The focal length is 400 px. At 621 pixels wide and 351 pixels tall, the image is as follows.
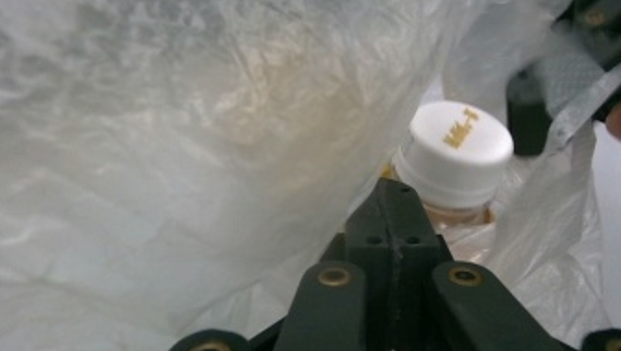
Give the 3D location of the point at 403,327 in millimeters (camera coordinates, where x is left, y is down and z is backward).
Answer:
(-18, 30, -76)

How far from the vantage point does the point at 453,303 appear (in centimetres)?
6.2

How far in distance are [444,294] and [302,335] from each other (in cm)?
2.5

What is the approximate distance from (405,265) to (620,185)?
1.336ft

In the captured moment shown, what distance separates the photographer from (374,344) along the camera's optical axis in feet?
0.248

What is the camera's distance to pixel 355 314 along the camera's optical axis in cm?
5.9

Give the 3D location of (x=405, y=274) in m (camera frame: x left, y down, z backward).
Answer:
(-0.018, 0.019, -0.076)

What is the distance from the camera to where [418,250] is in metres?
0.076

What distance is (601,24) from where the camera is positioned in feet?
0.418

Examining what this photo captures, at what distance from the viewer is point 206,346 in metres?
0.057

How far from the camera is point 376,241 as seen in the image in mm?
82

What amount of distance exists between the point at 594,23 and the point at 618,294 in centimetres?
24.0

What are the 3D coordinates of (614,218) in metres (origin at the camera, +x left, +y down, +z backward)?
(-0.269, 0.038, -0.334)

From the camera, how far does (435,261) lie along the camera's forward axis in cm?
7.7

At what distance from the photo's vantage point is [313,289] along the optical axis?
67 millimetres

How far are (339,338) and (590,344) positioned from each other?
0.035 metres

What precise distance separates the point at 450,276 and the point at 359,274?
0.052 ft
